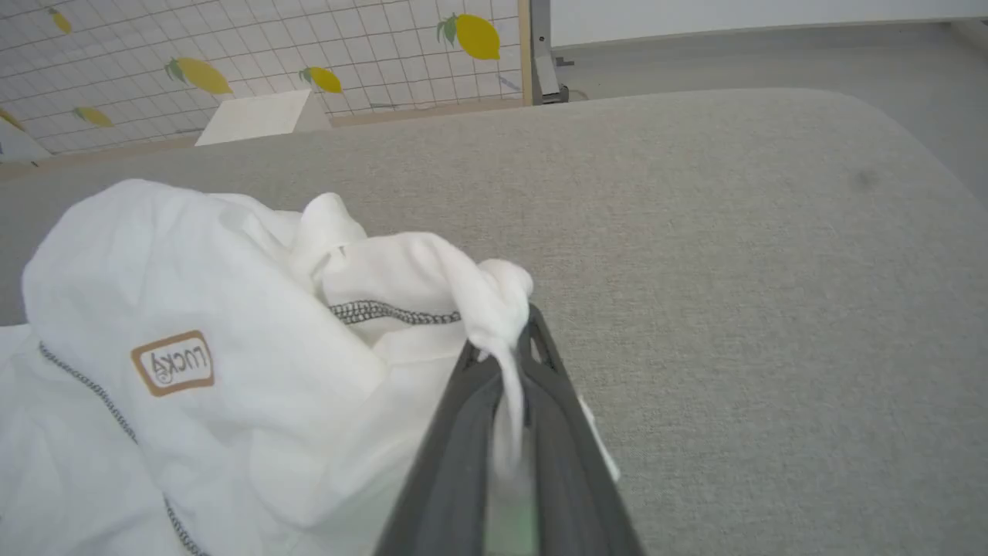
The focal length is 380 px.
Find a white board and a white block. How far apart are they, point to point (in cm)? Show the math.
White board: at (591, 22), depth ≈ 88.4 cm
White block: at (282, 113), depth ≈ 78.1 cm
Difference across the image ≈ 71.4 cm
Depth difference = 88.4 − 78.1 = 10.3 cm
Straight-line distance = √(difference across the image² + depth difference²) = √(71.4² + 10.3²) = 72.1 cm
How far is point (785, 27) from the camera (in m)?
0.892
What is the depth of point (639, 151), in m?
0.301
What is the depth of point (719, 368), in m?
0.204
